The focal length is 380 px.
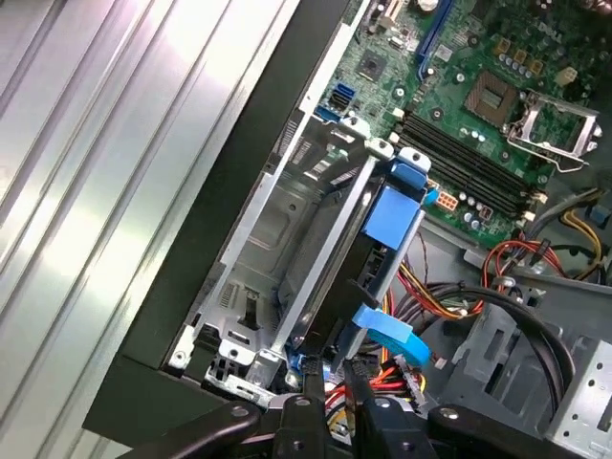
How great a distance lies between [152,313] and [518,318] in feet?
0.84

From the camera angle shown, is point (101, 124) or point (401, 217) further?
point (101, 124)

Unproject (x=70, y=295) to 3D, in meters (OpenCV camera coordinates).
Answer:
(-0.203, 0.053, 0.323)

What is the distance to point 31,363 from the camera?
32.1 centimetres

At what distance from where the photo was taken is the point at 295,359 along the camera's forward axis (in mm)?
187

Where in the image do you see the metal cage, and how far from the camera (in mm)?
[286, 230], 341 mm

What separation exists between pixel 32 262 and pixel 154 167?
0.426 ft

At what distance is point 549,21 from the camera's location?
1.150 ft

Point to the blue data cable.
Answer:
(387, 329)

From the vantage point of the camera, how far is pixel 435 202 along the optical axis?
1.091ft

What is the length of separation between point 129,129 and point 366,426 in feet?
1.02

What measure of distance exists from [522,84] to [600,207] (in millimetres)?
148

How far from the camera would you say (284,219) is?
13.40 inches

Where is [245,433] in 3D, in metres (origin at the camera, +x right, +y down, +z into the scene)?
(-0.016, 0.051, 0.096)

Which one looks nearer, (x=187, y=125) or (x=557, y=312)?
(x=557, y=312)

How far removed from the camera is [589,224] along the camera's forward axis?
0.38 m

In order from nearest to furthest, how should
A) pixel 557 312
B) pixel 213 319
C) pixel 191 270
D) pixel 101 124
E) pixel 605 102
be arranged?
1. pixel 191 270
2. pixel 213 319
3. pixel 557 312
4. pixel 101 124
5. pixel 605 102

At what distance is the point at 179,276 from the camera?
161mm

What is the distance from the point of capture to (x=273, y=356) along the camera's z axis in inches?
7.41

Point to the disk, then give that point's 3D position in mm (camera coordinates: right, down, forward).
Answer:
(356, 287), at (26, 27, 193)
